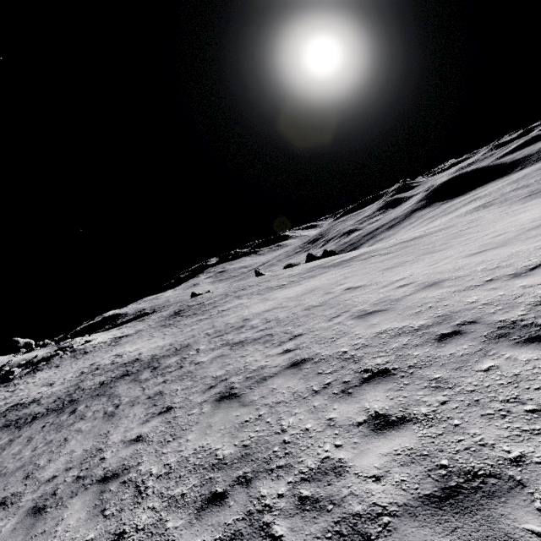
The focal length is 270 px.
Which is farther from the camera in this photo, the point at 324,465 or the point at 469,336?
the point at 469,336

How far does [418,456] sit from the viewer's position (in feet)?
8.55

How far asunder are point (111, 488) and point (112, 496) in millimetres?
324

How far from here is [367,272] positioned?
1357cm

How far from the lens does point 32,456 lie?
8.69 meters

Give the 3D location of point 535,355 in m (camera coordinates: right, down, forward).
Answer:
(3.03, 0.97, 3.09)

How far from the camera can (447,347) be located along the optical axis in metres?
4.05

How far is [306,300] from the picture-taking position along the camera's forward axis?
43.1 feet

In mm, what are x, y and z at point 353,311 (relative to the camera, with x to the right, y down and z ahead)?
(2472, 1217, 8031)

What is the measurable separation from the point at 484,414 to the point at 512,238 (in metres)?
7.72

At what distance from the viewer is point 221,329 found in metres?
15.8

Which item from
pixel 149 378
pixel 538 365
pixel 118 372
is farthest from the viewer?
pixel 118 372

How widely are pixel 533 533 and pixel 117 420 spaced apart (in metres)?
9.75

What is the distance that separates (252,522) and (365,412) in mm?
1797

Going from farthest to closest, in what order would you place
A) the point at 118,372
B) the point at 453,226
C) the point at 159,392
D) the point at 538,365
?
the point at 453,226 > the point at 118,372 > the point at 159,392 > the point at 538,365

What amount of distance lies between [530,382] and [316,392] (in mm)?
2794

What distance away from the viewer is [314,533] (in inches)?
94.2

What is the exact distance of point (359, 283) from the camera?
38.3 ft

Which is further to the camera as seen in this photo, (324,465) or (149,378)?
(149,378)

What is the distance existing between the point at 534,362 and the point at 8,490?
1147cm

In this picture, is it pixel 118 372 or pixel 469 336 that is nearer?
pixel 469 336

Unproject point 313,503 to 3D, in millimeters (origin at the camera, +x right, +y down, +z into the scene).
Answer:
(426, 2322, 2697)

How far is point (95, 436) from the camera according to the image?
313 inches
